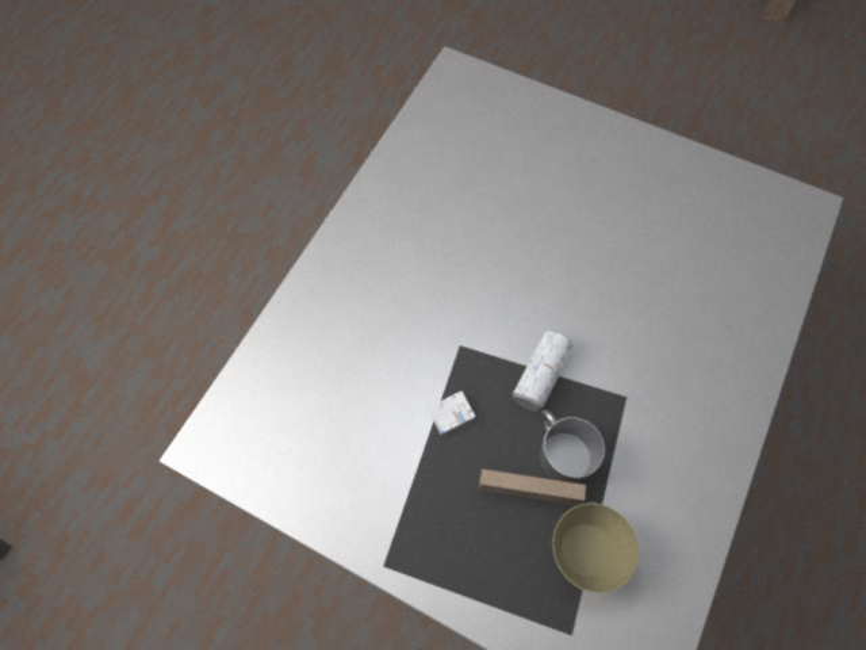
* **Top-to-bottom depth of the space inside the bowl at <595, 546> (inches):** 2.3
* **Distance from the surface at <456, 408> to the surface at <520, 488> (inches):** 6.7
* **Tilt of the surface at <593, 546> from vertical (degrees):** 90
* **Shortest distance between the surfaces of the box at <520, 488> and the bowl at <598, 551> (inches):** 0.3
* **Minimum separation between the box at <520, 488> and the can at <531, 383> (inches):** 4.5
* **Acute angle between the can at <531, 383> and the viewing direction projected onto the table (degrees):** 30
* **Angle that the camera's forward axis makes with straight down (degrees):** 23
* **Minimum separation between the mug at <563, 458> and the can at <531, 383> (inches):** 0.4
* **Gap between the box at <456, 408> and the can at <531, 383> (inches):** 2.8
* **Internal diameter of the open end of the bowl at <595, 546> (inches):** 4.8
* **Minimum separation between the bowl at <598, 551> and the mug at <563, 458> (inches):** 1.5
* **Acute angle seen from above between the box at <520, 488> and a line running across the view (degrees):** 9
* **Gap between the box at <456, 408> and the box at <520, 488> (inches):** 3.4
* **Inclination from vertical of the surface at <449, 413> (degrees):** 90
